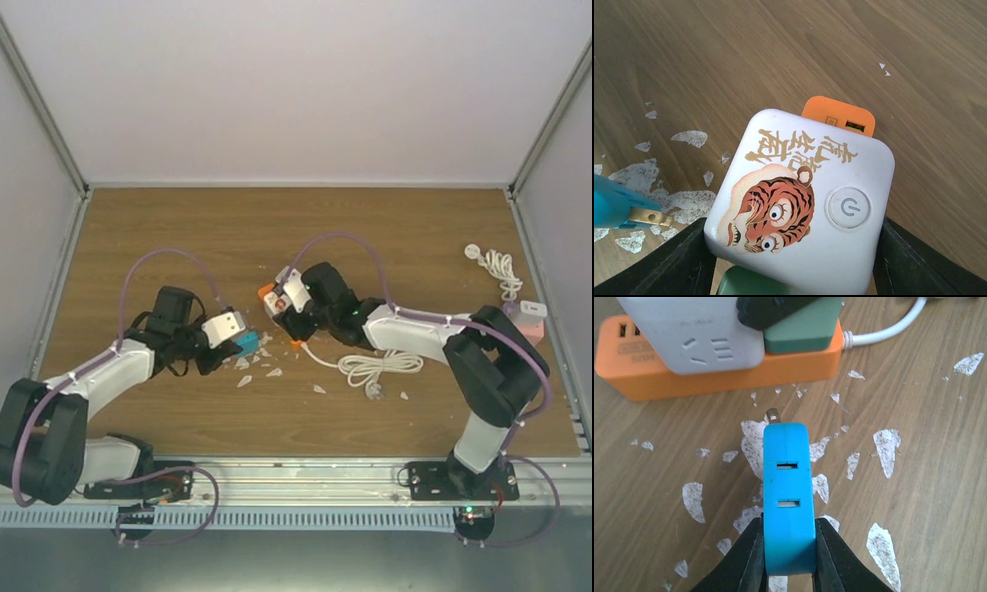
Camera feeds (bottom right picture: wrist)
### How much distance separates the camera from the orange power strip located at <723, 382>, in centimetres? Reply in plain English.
From the lens, the orange power strip located at <723, 382> is about 16.6 centimetres away.

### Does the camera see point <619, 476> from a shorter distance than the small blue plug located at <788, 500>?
No.

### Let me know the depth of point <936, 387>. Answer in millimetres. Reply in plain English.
The distance from the camera to point <936, 387> is 175 millimetres.

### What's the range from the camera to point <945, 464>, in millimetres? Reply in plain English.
Relative to the camera, point <945, 464> sits at a depth of 156 millimetres.

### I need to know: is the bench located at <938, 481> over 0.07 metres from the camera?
Yes.

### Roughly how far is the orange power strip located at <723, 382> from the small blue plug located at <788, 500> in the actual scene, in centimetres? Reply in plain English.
Measured in 3D, the distance from the orange power strip located at <723, 382> to the small blue plug located at <788, 500> is 11.7 centimetres.

